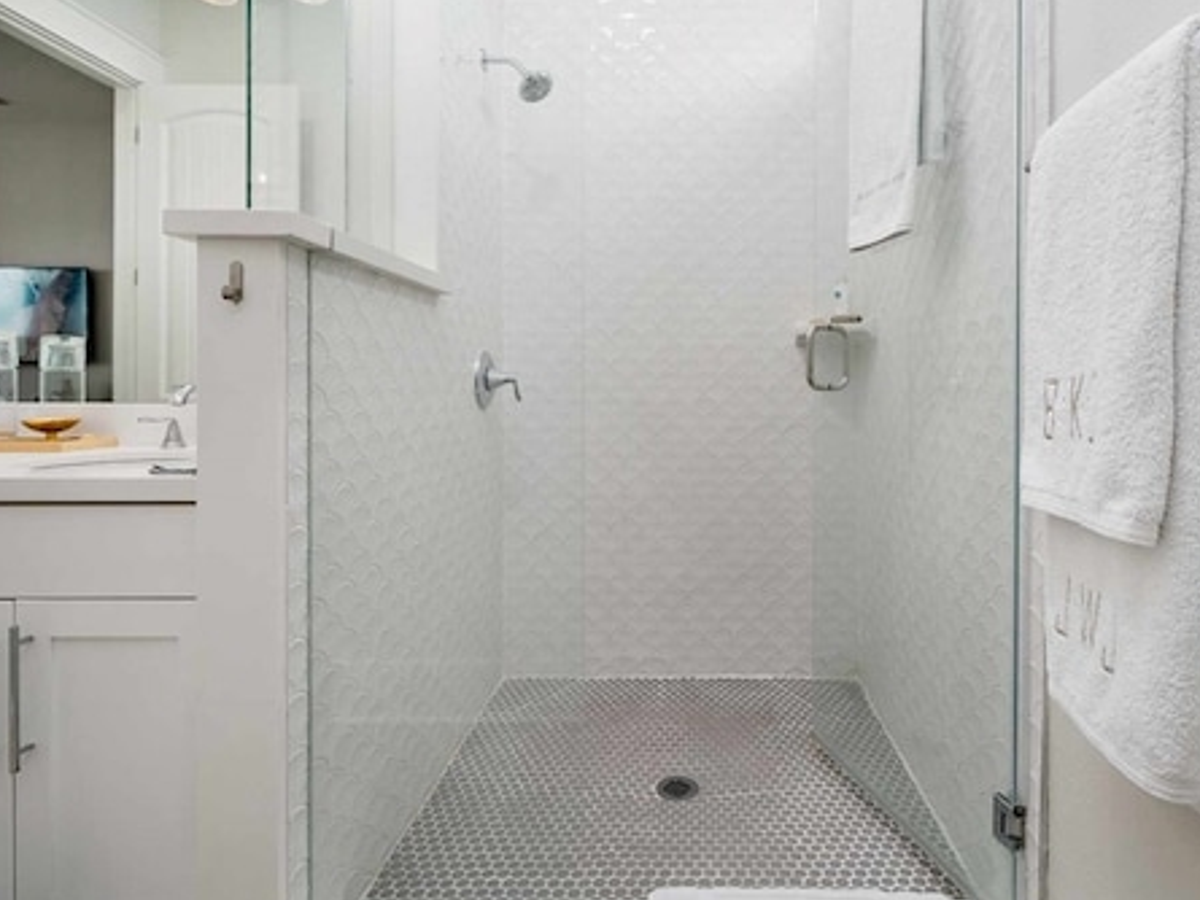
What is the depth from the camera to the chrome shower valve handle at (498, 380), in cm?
172.9
